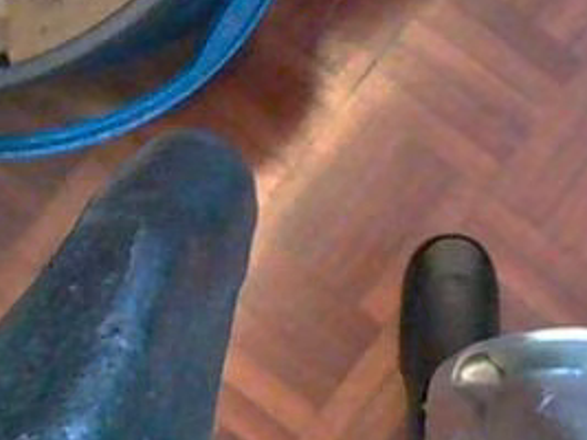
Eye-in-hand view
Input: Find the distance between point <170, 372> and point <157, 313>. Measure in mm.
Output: approximately 5 mm
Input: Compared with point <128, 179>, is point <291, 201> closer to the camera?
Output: no
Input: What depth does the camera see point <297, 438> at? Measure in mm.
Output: approximately 640 mm
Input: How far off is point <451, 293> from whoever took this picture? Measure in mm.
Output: approximately 606 mm
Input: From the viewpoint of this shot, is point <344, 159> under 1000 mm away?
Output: yes
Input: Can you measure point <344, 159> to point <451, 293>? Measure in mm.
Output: approximately 125 mm
